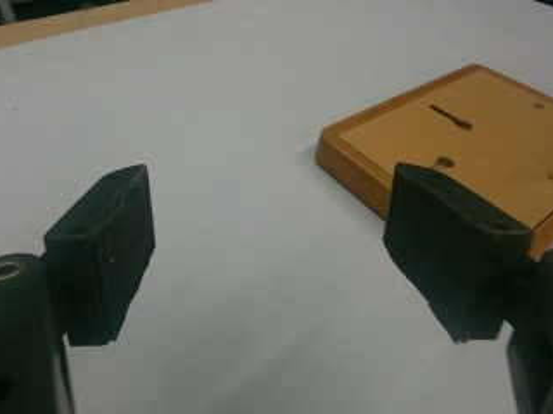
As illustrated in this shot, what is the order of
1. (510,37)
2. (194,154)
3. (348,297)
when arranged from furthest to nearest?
(510,37), (194,154), (348,297)

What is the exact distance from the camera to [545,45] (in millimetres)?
411

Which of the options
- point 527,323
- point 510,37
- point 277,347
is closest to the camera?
point 527,323

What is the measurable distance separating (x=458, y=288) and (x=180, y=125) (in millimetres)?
213

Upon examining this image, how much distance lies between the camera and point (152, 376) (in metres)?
0.141

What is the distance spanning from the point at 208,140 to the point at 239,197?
0.055 m

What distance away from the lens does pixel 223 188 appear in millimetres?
216

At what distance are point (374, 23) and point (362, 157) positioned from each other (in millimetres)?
272

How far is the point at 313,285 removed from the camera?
0.179 meters

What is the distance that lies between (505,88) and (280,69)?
0.171m

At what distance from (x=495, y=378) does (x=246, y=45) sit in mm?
312

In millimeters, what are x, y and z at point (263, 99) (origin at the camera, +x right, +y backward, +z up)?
(-10, -286, 82)

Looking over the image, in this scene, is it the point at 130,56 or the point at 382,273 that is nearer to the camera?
the point at 382,273

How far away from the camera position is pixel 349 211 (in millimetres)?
216

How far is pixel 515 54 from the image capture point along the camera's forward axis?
390 mm

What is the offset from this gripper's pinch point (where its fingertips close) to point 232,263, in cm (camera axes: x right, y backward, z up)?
(-1.8, -7.4, -3.2)

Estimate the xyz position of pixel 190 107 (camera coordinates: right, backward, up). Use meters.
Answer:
(-0.062, -0.268, 0.072)

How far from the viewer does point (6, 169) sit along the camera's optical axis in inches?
8.07

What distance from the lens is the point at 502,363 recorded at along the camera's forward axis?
0.541 ft

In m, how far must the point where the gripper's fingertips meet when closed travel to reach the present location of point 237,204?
0.103

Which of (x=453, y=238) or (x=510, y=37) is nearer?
(x=453, y=238)

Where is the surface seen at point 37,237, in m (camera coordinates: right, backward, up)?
(-0.119, -0.177, -0.015)

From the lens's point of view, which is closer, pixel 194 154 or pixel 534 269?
pixel 534 269

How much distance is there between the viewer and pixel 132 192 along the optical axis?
9.0 centimetres

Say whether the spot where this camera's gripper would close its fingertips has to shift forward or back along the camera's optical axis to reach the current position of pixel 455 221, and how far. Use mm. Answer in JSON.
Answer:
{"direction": "back", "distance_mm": 25}

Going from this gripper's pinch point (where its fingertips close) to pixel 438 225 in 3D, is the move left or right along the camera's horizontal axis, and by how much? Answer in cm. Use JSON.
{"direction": "right", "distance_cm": 4.0}

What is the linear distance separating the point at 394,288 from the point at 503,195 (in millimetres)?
81
